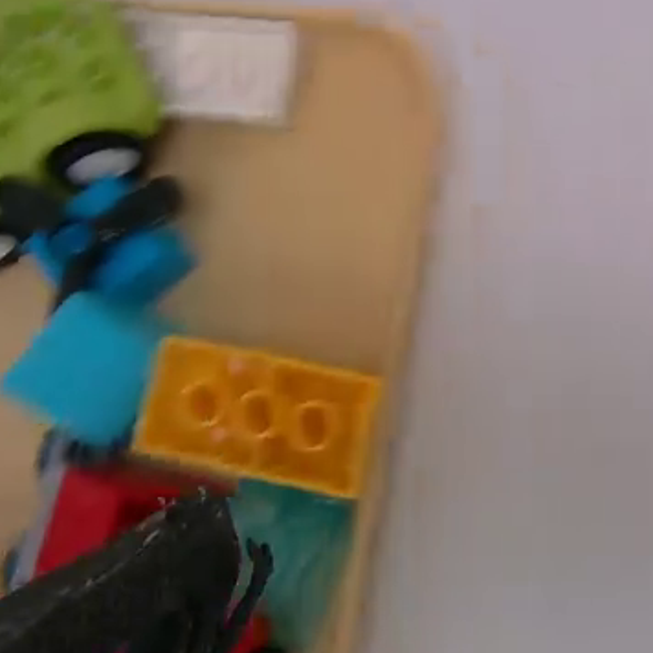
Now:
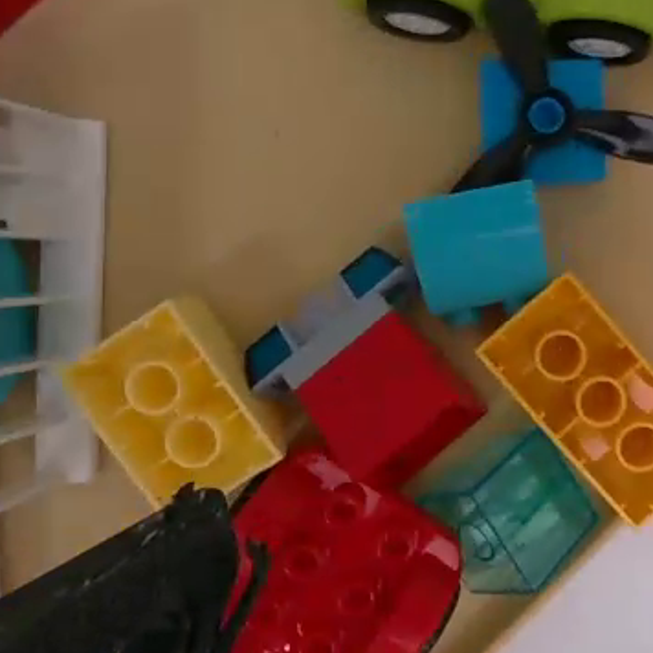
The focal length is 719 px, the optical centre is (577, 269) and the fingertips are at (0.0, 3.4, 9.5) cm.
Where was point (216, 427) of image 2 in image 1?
out of view
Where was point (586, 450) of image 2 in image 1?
[274, 459]
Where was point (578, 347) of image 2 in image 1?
[215, 386]
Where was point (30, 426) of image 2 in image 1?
out of view
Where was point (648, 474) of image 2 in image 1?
[335, 441]
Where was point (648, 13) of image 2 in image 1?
[91, 116]
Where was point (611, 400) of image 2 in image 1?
[267, 406]
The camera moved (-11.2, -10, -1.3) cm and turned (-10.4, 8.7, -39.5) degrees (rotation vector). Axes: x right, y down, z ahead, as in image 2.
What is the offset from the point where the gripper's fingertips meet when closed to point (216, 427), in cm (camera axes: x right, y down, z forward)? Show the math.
In image 1: out of view, so can't triangulate
Estimated depth ≈ 17.5 cm
Right of the camera = (x - centre x) * depth / focal length = (216 - 577) * 17.5 / 719 = -8.8 cm
Down from the camera = (y - centre y) * depth / focal length = (427 - 269) * 17.5 / 719 = 3.8 cm
Offset = (right, down, depth) - fingertips = (-8.8, 3.8, 17.5) - (0.0, 3.4, 9.5) = (-8.8, 0.4, 8.0) cm
Between the fingers? no
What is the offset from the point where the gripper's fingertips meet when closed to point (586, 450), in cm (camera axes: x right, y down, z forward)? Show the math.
In image 1: (274, 459)
Lens distortion: small
Corrected for the turn = (274, 459) rotated by (10.4, -8.7, 39.5) degrees = (132, 53)
Disparity in x = 132 - 586 = -454 px
Pixels from centre = 132 - 577 = -445 px
Depth = (focal length * move right - pixels from centre * move ahead) / disparity = (719 * (-11.2) - (-445) * (-1.3)) / (-454) = (-8052.8 - 578.5) / (-454) = -8631.3 / (-454) = 19.0 cm
Right of the camera = (x - centre x) * depth / focal length = (586 - 577) * 19.0 / 719 = 0.2 cm
Down from the camera = (y - centre y) * depth / focal length = (450 - 269) * 19.0 / 719 = 4.8 cm
Offset = (right, down, depth) - fingertips = (0.2, 4.8, 19.0) - (0.0, 3.4, 9.5) = (0.2, 1.4, 9.5) cm
Between the fingers? no
